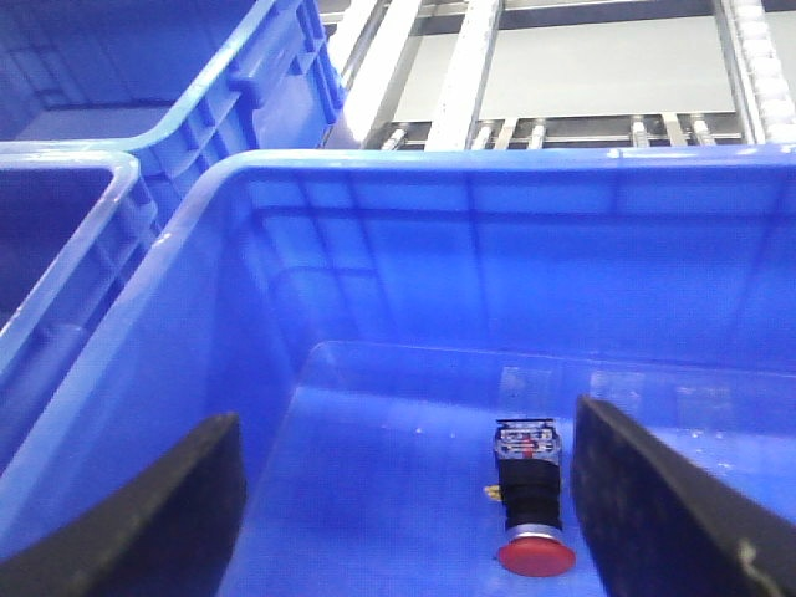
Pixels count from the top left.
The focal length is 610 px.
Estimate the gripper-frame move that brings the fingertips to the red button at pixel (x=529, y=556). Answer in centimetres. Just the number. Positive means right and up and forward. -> +6.2, -15.5, +13.1
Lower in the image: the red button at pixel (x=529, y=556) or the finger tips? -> the red button at pixel (x=529, y=556)
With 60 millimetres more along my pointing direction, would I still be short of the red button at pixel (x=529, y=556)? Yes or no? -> yes
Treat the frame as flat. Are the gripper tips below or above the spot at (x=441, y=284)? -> below
